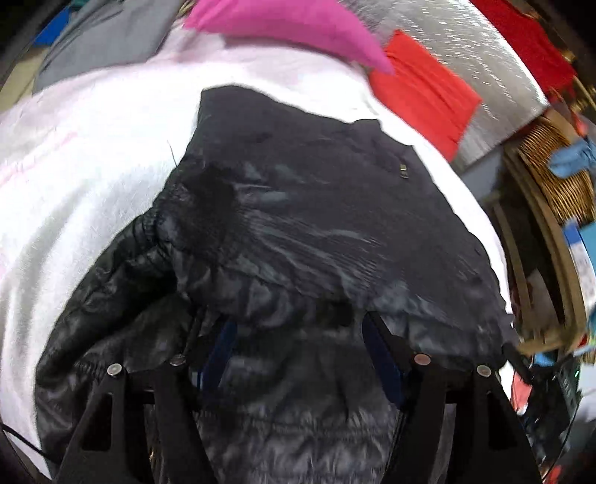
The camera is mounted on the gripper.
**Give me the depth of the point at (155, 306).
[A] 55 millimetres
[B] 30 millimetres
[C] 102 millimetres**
[C] 102 millimetres

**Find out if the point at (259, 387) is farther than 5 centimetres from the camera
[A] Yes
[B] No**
[A] Yes

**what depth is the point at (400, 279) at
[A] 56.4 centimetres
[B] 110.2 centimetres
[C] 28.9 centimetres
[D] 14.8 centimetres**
[D] 14.8 centimetres

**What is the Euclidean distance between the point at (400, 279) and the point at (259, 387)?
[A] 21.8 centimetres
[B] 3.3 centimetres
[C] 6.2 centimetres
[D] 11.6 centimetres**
[D] 11.6 centimetres

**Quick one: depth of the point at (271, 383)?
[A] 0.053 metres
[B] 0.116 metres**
[B] 0.116 metres

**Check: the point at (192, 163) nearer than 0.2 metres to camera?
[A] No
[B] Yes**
[B] Yes

